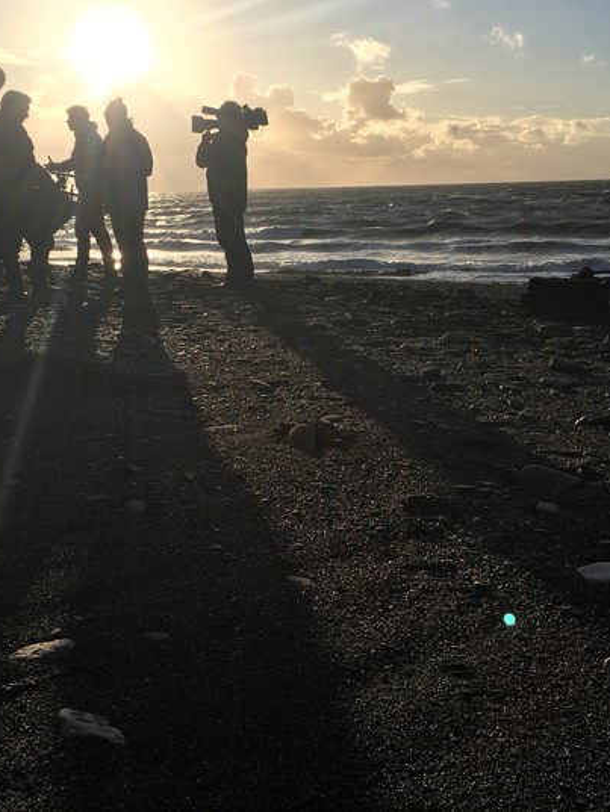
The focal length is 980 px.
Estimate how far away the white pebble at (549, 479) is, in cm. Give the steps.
Endpoints: (520, 470), (577, 485)
Actual size ≈ 22.9 cm
Size in the image = √((577 − 520)² + (485 − 470)²) = 59 px
Distance from the camera = focal length × actual size / size in the image = 980 × 22.9 / 59 = 380.4 cm
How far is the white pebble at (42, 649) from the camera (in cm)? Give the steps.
Endpoints: (10, 656), (75, 645)
Actual size ≈ 15.6 cm
Size in the image = √((75 − 10)² + (656 − 645)²) = 66 px
Distance from the camera = focal length × actual size / size in the image = 980 × 15.6 / 66 = 231.6 cm
